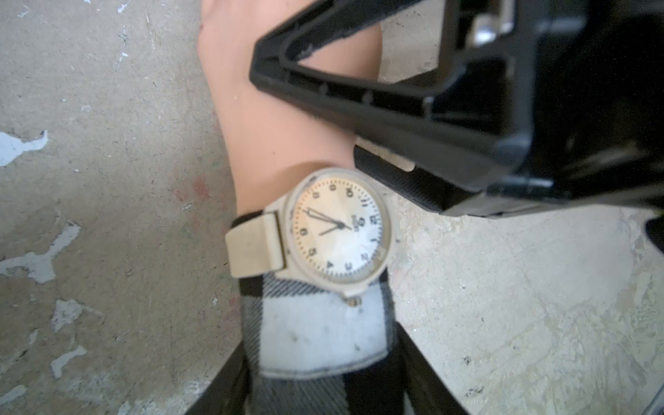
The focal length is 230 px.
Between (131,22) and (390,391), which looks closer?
(390,391)

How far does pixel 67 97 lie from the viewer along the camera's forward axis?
0.150 m

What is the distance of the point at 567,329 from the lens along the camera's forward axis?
21.5cm

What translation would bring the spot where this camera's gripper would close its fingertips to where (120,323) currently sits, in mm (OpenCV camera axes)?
(-121, 14, 39)

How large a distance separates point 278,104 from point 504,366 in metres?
0.251

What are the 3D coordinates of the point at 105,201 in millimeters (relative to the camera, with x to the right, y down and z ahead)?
(-139, -2, 144)

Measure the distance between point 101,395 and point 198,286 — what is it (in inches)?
2.63

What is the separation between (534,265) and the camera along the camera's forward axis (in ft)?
0.720

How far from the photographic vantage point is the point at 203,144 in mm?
165

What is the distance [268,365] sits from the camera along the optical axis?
0.198ft

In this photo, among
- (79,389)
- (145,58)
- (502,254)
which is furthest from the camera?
(502,254)

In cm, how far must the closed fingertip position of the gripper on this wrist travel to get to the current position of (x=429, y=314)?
12.2

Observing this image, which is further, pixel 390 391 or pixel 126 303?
pixel 126 303

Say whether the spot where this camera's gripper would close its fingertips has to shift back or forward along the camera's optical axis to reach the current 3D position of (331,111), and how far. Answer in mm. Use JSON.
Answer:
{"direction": "back", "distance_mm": 30}

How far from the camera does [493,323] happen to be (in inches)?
7.72

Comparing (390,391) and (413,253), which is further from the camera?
(413,253)

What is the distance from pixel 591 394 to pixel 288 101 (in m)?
0.339

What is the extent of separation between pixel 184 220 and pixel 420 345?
7.44 inches

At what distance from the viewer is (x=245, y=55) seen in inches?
3.45

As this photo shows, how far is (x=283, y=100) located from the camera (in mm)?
79

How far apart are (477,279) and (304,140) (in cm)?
20.0

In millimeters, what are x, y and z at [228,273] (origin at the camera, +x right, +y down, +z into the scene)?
(-66, 43, 153)

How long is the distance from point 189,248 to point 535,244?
0.301 meters

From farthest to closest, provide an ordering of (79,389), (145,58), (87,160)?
(145,58), (87,160), (79,389)

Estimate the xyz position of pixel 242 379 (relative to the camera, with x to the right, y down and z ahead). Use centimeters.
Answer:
(-2.6, 4.9, 6.9)

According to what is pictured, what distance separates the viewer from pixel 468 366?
18.3 cm

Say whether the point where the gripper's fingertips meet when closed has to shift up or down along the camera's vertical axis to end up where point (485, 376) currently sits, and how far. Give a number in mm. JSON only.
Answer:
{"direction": "down", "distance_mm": 78}
